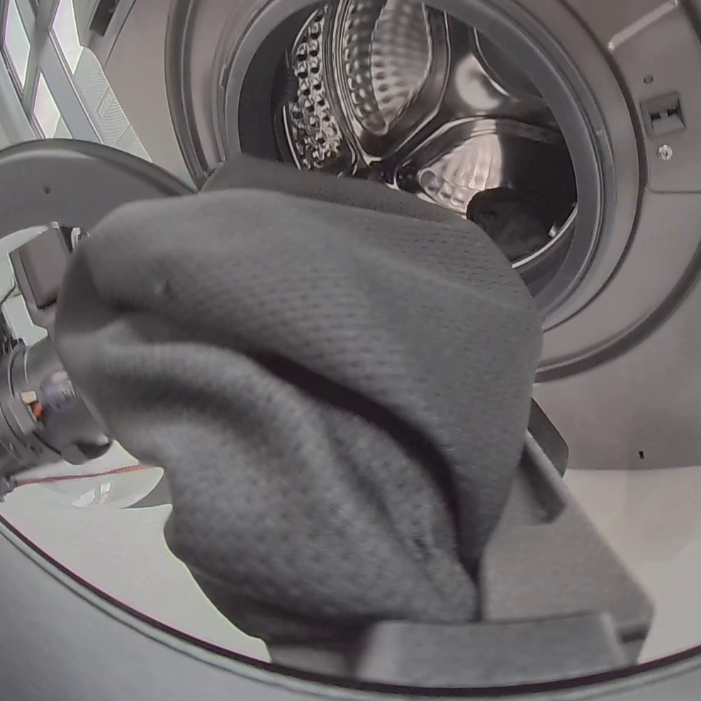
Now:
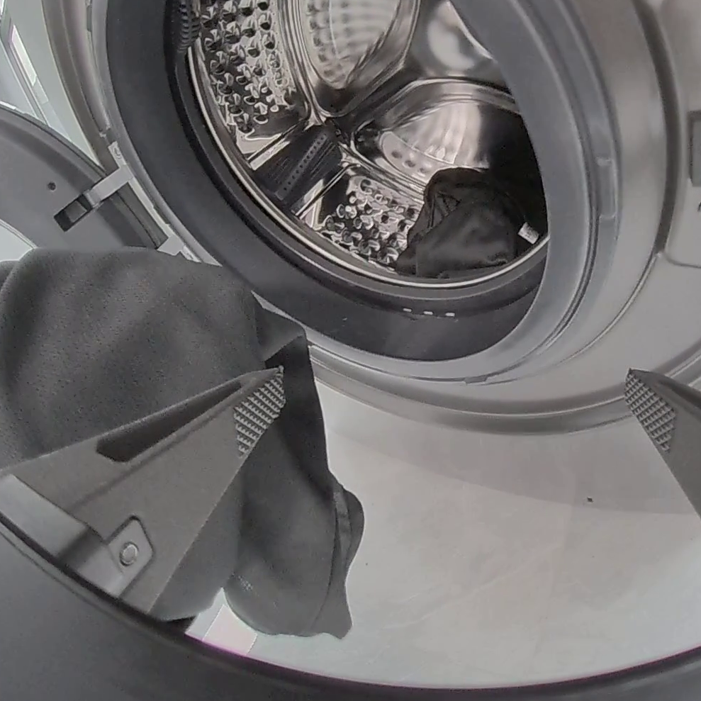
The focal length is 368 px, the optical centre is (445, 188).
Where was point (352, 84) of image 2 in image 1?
[393, 131]
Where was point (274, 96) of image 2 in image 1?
[328, 145]
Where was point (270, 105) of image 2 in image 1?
[324, 152]
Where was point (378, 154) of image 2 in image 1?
[418, 188]
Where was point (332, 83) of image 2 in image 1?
[375, 132]
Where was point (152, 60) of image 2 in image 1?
[262, 111]
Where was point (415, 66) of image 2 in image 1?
[447, 111]
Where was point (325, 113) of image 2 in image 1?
[370, 158]
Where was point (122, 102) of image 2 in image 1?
[241, 143]
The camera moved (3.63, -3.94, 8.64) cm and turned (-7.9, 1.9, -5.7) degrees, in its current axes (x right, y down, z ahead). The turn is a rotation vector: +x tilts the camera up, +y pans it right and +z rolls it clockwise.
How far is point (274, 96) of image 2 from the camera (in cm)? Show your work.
Match in image 1: (328, 145)
Lens distortion: too large to triangulate
Depth by eye ~ 48.3 cm
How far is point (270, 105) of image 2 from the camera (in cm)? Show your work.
Match in image 1: (324, 152)
Lens distortion: too large to triangulate
Depth by eye ~ 48.0 cm
